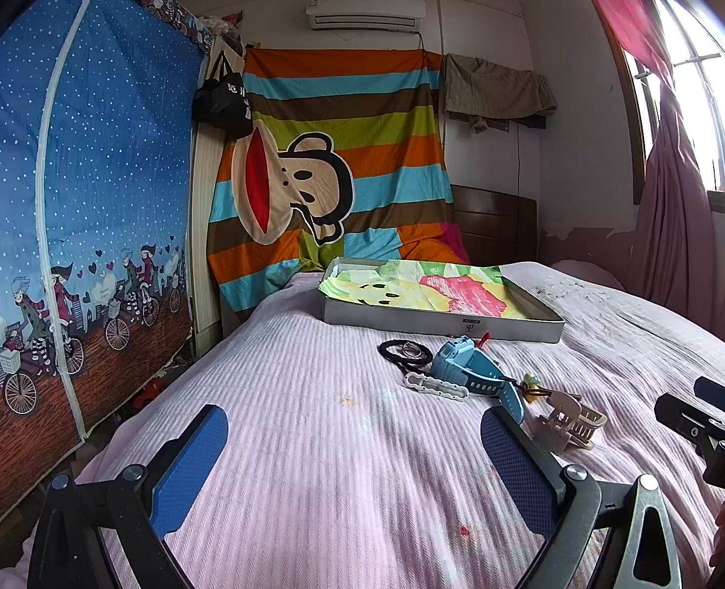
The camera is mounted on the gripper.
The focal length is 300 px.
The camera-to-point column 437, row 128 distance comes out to 1.64 m.
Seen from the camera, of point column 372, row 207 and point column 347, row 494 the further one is point column 372, row 207.
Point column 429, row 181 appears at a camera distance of 1.61 m.
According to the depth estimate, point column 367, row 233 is 1.48 m from the camera.
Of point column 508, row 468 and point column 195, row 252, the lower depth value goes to point column 508, row 468.
